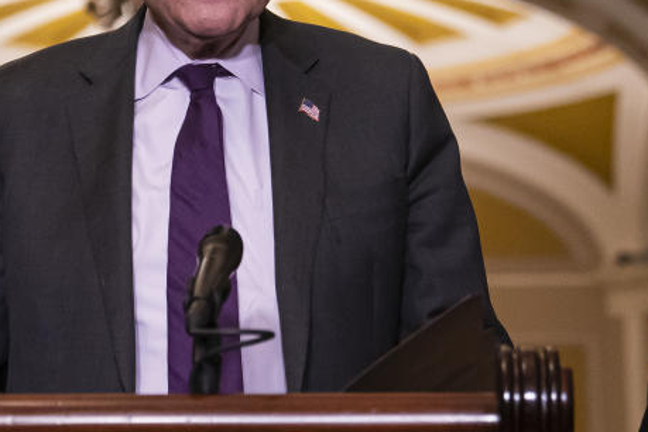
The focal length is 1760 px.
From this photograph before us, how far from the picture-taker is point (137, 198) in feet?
6.15

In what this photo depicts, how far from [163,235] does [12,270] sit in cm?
17

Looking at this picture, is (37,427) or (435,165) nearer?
(37,427)

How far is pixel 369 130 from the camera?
76.7 inches

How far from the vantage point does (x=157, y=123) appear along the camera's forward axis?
6.40 ft

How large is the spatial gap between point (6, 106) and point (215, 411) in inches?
29.2

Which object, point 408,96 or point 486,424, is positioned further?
point 408,96

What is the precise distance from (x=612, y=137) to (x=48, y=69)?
1438 centimetres

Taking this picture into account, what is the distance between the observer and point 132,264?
1.80 m

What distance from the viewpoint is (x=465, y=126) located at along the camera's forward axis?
16.4m

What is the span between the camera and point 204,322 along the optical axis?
144cm

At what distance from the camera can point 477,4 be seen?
14.8m

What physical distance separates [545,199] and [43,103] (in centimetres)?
1507

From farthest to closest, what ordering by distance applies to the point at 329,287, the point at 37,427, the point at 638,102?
the point at 638,102 → the point at 329,287 → the point at 37,427

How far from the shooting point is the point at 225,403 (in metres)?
1.34

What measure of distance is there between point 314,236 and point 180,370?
20cm

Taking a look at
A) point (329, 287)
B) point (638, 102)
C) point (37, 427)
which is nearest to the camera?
point (37, 427)

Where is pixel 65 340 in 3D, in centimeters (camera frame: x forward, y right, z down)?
(180, -27, 13)

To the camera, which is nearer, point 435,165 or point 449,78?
point 435,165

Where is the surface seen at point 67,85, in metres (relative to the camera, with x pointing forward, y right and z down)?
(1.98, -0.29, -0.15)

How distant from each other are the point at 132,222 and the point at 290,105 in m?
0.24

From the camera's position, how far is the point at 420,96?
6.53 ft

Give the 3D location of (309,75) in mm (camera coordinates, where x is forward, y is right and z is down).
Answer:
(2003, -16, -160)
